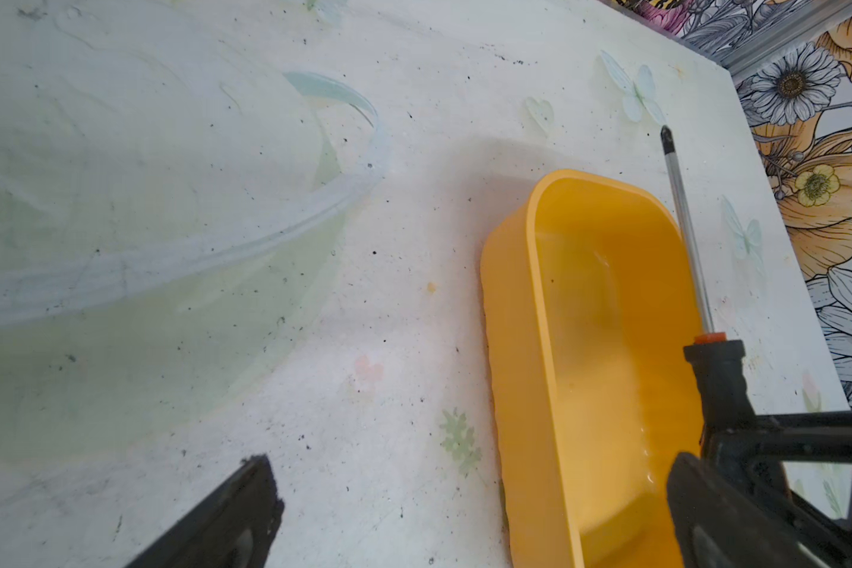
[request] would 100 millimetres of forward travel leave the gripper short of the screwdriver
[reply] No
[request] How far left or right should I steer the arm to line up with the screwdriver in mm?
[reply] Right by 113 millimetres
